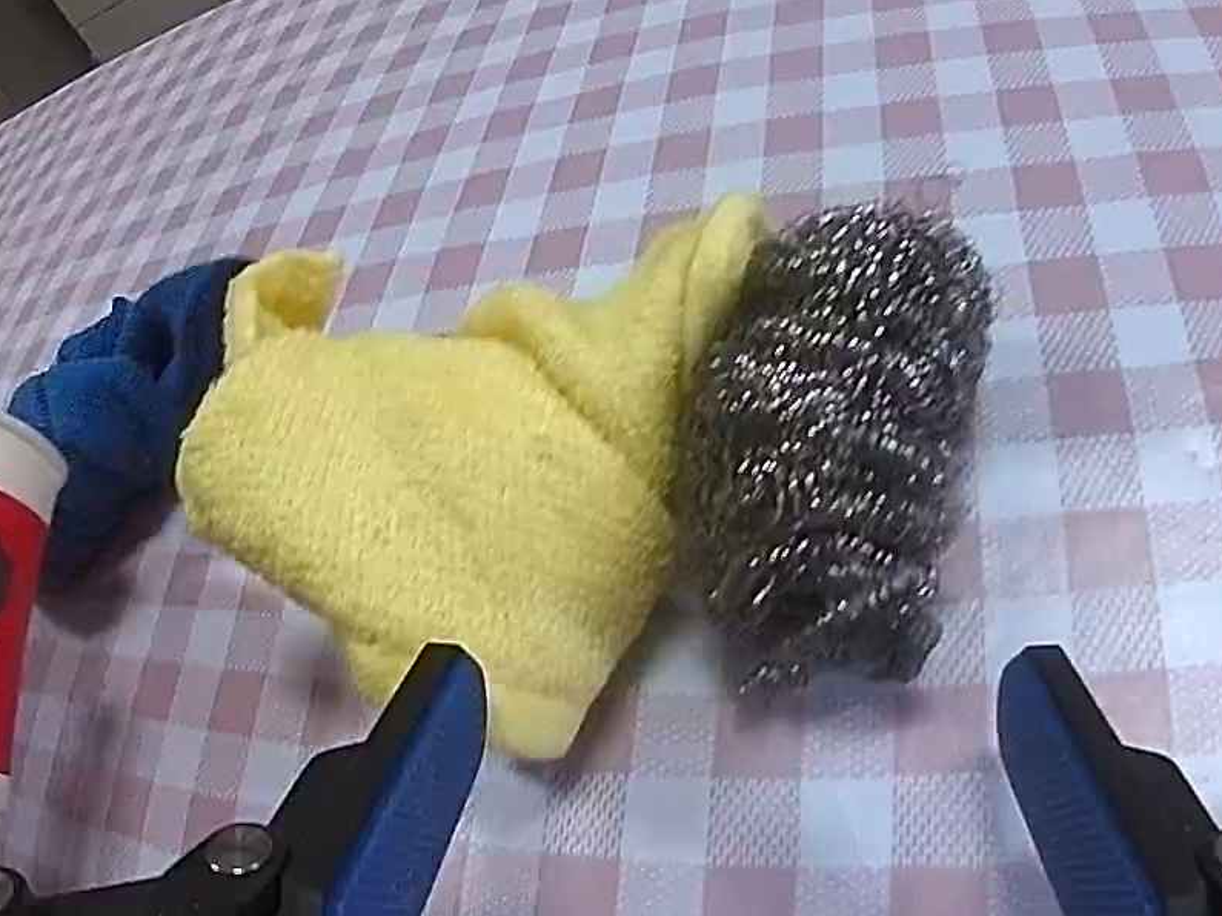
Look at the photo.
Which way should the scourer slide to get farther from the centre of the photo, right or left?
a. right b. left
Answer: a
If the scourer were pushed sideways toward the image's middle, would it go right or left?
a. right b. left
Answer: b
